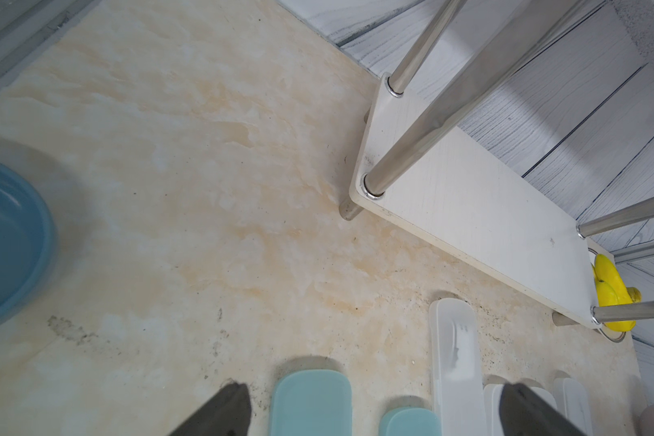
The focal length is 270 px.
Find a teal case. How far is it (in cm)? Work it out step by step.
Position in the image: (310, 422)
Opposite edges: (270, 417), (351, 417)
Span in the image = 351 − 270 = 81 px
Physical span ≈ 7.4 cm
Depth = focal length × physical span / span in the image = 270 × 7.4 / 81 = 24.7 cm
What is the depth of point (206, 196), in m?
0.27
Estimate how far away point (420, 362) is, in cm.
33.5
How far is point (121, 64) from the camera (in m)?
0.26
